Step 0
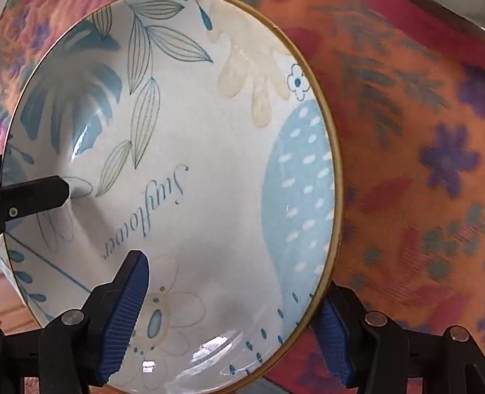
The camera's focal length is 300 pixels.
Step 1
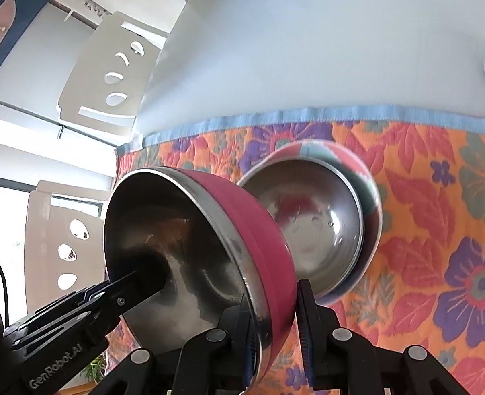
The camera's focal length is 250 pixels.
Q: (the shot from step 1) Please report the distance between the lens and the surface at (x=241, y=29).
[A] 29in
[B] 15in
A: B
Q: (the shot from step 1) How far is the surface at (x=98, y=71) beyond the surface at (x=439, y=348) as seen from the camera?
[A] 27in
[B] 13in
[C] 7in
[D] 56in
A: B
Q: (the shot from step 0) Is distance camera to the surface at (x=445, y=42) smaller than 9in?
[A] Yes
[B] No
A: A
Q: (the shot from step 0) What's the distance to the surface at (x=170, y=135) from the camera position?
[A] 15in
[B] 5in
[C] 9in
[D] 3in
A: B
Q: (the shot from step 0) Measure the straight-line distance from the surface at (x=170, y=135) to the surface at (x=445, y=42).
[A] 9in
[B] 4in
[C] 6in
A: C
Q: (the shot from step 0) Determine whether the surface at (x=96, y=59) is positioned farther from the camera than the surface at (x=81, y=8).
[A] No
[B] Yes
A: A
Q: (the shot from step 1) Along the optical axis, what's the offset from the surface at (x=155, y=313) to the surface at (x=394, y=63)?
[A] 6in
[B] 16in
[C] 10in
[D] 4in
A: D
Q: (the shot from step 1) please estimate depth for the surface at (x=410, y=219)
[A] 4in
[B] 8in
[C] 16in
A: B
